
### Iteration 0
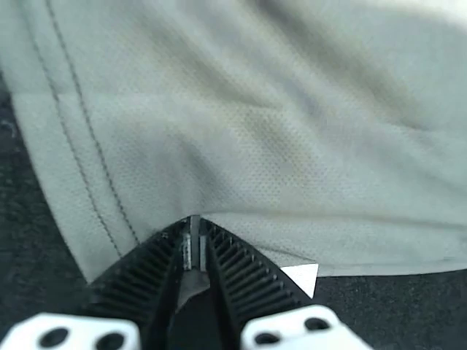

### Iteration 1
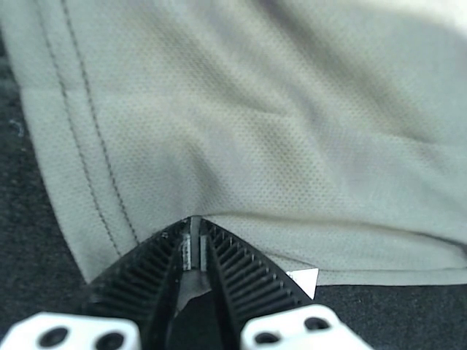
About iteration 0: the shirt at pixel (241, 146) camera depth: 142 millimeters
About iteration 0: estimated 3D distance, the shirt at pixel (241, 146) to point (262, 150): 10 millimeters
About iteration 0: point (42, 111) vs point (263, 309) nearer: point (263, 309)
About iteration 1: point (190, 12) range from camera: 115 millimeters
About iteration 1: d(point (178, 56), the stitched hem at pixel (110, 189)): 59 millimeters
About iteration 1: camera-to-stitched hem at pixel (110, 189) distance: 132 millimeters
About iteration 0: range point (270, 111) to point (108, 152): 69 millimeters
